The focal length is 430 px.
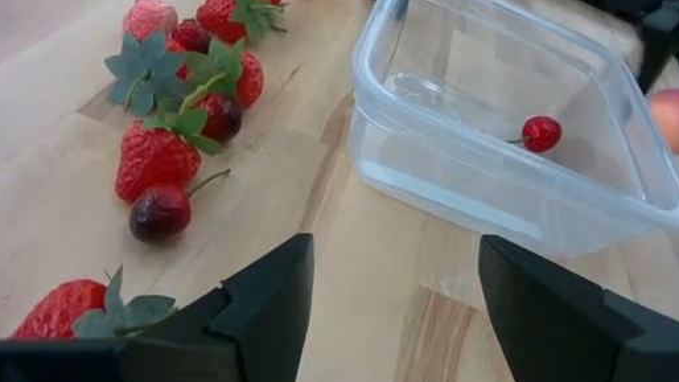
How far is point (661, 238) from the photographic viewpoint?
288 mm

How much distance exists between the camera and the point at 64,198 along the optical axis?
174 mm

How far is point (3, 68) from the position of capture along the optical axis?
0.671 feet

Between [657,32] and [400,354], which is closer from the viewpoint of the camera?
[400,354]

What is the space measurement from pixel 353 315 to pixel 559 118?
250 millimetres

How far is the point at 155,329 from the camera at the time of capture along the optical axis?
0.204 feet

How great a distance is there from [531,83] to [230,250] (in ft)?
0.948

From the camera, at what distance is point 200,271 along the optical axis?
0.172 metres

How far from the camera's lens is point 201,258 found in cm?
17.6

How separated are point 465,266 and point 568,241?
59mm

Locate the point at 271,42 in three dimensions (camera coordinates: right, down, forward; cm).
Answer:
(-4.6, -10.0, 28.8)

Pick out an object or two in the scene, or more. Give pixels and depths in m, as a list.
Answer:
- tupperware (513, 107): 0.337 m

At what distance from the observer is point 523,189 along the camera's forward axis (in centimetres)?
19.8

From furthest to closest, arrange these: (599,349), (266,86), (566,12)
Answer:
1. (566,12)
2. (266,86)
3. (599,349)

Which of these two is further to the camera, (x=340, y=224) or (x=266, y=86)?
(x=266, y=86)

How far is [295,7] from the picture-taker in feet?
1.076

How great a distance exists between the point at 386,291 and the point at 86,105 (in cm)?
16.7

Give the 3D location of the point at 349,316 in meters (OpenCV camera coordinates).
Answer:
(0.004, 0.052, 0.180)
